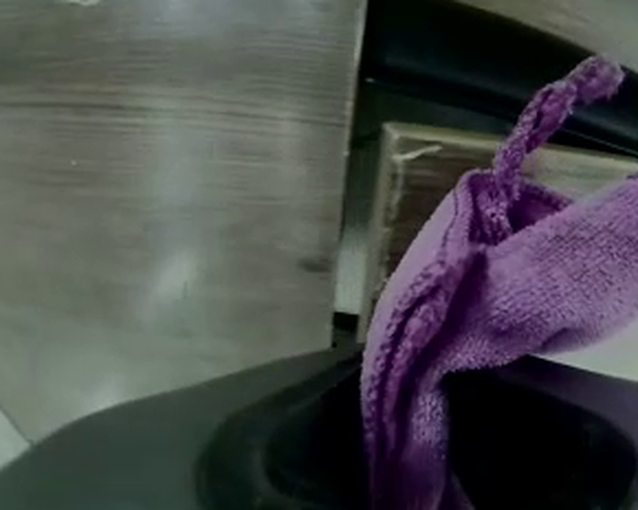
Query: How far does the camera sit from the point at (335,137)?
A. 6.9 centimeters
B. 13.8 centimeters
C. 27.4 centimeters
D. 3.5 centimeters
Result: B. 13.8 centimeters
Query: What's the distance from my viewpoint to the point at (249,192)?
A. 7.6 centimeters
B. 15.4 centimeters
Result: B. 15.4 centimeters
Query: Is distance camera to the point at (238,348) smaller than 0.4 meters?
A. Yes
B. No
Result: A. Yes
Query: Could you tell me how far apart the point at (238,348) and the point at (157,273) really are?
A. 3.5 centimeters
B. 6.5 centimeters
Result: B. 6.5 centimeters
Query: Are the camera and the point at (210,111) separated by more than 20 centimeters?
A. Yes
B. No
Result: B. No
